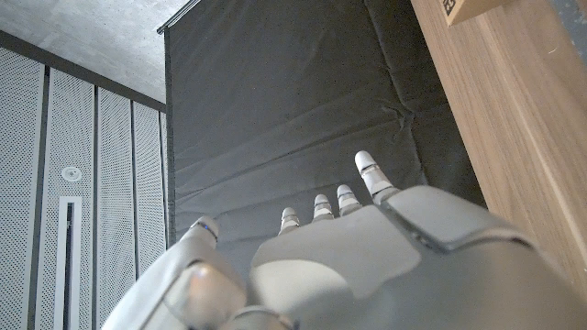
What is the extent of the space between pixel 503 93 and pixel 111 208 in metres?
1.548

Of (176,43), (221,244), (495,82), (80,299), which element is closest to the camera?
(495,82)

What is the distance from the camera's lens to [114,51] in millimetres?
1119

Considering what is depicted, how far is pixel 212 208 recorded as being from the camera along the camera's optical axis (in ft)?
2.083

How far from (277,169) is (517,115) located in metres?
0.451

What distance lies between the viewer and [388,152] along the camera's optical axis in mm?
479

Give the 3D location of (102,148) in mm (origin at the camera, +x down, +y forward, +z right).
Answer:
(-115, 1147, -1050)

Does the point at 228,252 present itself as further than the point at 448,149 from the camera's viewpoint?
Yes

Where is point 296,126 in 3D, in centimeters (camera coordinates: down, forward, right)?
(-11.1, 56.4, 2.1)

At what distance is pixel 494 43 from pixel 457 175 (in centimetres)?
24.7

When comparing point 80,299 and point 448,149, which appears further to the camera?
point 80,299

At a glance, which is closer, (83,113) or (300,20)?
(300,20)

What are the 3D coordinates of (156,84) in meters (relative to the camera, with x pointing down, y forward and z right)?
(-0.535, 1.387, -0.902)

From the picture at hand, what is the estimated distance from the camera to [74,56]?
1.100 meters

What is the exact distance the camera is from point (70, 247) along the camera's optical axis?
964 millimetres

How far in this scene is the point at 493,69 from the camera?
10.98 inches

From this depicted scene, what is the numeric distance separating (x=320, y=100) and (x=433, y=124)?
0.267m

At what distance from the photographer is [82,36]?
39.87 inches

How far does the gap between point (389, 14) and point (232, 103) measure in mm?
492

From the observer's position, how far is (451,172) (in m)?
0.435

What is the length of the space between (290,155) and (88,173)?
1.179 m

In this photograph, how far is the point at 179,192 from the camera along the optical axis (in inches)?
27.63

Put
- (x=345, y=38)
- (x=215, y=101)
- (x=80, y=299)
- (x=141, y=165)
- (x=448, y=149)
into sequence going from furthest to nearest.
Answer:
1. (x=141, y=165)
2. (x=80, y=299)
3. (x=215, y=101)
4. (x=345, y=38)
5. (x=448, y=149)
